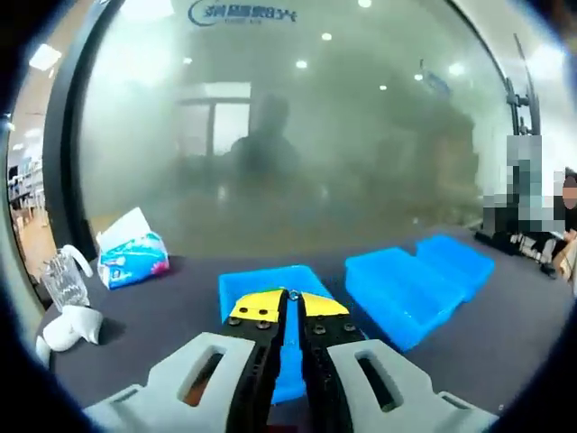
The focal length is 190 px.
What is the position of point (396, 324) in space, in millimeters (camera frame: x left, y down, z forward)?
(-115, 128, 165)

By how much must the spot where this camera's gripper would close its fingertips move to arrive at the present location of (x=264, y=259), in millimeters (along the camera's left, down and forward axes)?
(56, 47, 246)

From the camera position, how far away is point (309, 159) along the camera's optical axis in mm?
361

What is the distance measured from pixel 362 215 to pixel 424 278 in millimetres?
231

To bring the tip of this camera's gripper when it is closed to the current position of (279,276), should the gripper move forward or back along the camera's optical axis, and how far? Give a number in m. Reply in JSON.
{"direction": "forward", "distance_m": 0.112}

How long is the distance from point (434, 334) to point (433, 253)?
18.6 centimetres

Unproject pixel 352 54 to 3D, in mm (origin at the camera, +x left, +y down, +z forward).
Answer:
(-131, -351, 311)

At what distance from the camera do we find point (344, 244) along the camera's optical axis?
17.57 inches

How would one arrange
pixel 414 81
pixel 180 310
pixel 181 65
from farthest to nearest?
1. pixel 414 81
2. pixel 181 65
3. pixel 180 310

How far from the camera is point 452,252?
1.019ft

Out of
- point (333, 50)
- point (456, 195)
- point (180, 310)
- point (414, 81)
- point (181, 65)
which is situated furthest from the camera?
point (456, 195)

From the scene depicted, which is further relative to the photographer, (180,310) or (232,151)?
(232,151)

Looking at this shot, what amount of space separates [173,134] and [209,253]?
0.24 meters

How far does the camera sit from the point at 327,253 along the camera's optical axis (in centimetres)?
40.0

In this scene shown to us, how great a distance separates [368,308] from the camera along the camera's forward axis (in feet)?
0.72

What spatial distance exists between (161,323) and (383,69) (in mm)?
658

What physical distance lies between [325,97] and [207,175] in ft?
0.89

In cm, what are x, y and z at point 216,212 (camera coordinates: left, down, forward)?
(14.6, 0.4, 34.1)

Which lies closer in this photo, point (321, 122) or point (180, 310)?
point (180, 310)

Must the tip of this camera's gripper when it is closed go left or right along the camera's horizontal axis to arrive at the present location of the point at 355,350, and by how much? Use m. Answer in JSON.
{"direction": "right", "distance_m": 0.024}

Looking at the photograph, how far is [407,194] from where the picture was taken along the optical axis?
46.4cm

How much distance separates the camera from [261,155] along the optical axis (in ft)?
1.09

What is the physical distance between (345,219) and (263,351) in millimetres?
394

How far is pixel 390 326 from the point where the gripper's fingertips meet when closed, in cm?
15.2

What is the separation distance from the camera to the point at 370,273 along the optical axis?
0.26 metres

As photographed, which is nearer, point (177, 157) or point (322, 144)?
point (177, 157)

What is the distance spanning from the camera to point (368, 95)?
351 mm
